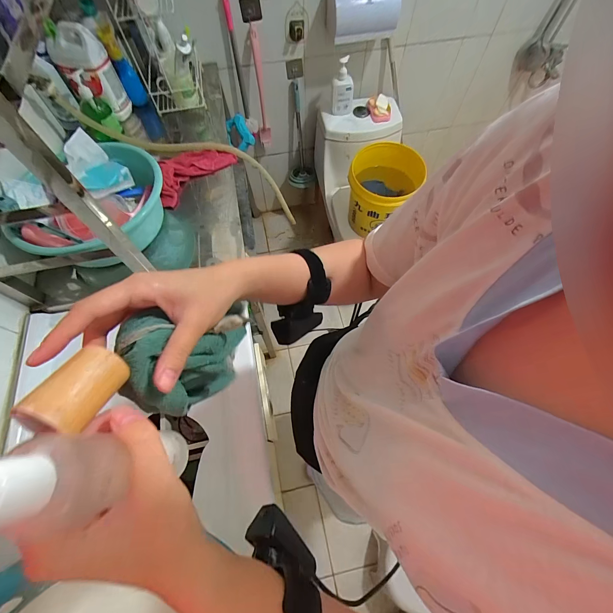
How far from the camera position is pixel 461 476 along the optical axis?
0.187 meters

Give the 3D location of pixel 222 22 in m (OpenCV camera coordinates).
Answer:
(-0.276, -0.937, 1.007)

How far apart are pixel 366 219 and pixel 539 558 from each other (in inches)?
44.14

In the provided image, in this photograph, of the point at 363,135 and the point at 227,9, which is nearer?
the point at 227,9

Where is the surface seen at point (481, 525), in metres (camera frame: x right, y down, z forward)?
(0.096, 0.120, 0.167)

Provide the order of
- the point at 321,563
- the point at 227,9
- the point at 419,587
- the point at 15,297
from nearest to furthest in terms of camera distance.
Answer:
the point at 419,587
the point at 15,297
the point at 227,9
the point at 321,563

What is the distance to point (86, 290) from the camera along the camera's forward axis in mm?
744

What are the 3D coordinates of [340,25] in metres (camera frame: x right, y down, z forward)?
(0.109, -0.887, 0.964)

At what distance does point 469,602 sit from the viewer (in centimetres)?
16.3

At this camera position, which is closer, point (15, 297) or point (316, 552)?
point (15, 297)

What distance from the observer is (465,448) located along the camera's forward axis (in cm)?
19.6

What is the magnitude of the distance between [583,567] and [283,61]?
1.504 metres

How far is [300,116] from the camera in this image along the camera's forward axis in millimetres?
1393

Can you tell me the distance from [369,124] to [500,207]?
1268 millimetres

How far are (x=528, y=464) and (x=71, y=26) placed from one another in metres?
1.265

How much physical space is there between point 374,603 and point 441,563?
1256 mm

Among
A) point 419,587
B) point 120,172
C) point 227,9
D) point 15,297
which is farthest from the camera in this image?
point 227,9

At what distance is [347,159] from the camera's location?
4.450 ft

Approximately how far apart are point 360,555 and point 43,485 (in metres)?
1.396

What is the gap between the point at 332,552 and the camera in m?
1.168

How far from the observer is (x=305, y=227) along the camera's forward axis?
193.1 centimetres

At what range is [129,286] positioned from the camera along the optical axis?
22.5 centimetres

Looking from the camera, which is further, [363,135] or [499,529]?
[363,135]
